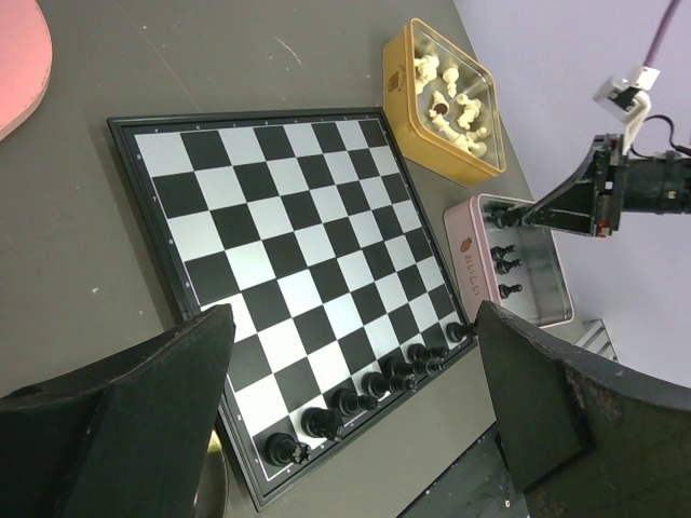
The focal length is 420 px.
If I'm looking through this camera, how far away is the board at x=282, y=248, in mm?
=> approximately 378 mm
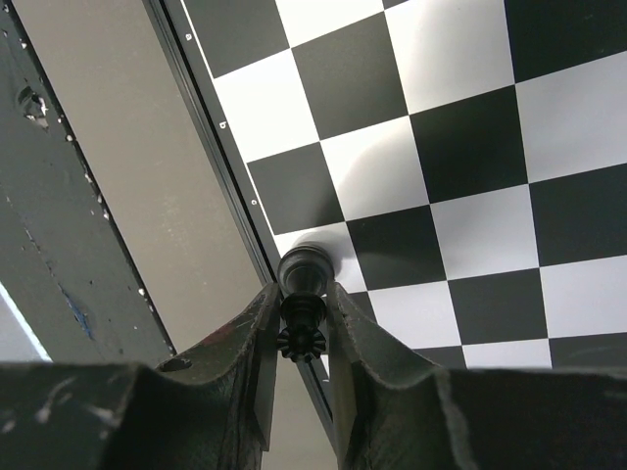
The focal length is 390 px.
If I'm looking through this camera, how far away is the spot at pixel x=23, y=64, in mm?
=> approximately 196 mm
